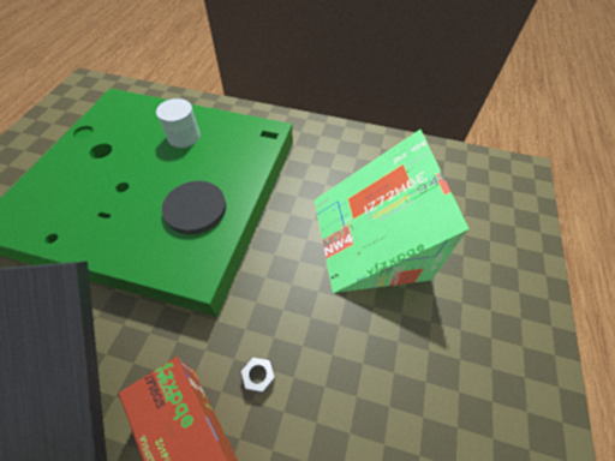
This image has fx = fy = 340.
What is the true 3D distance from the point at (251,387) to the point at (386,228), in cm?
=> 14.5
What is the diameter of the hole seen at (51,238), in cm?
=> 1.0
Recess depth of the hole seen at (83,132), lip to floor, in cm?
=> 0.4
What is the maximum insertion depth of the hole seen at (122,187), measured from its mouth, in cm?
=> 0.8
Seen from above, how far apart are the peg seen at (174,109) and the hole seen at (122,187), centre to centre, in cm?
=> 7.6
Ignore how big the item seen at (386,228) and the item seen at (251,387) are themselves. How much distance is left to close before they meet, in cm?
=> 7.1
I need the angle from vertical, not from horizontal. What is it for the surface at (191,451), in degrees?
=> 90
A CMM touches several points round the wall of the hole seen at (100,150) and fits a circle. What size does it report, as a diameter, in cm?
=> 2.0
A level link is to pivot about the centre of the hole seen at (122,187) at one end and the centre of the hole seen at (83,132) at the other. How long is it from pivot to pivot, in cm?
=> 9.0
